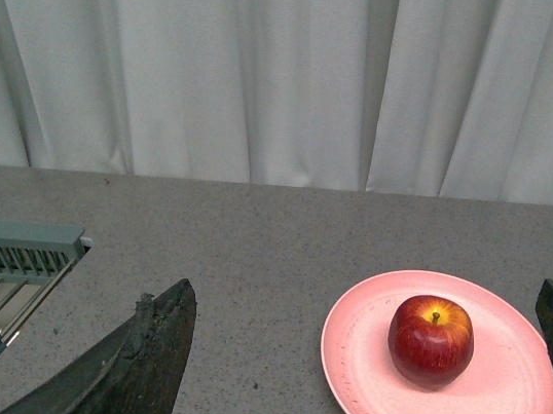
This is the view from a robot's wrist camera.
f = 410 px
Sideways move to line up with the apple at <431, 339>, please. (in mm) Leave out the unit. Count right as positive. 82
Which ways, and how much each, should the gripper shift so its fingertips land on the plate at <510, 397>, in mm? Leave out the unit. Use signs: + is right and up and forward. 164, -270, 167
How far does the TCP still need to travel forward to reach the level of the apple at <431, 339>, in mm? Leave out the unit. 174
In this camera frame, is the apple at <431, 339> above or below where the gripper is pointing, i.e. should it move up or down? down
